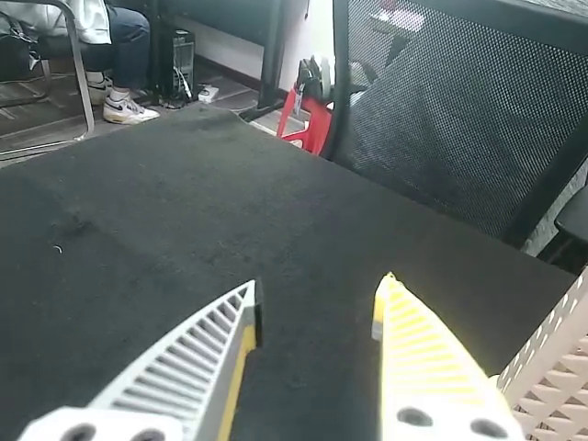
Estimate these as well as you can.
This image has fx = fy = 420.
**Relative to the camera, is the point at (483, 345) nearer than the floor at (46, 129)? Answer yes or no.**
Yes

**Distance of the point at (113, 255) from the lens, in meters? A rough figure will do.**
0.37

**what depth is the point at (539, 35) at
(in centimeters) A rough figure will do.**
50

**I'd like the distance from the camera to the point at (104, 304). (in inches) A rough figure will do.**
13

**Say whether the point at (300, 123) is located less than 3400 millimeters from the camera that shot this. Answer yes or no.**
Yes

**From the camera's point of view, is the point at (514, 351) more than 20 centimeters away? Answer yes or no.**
Yes

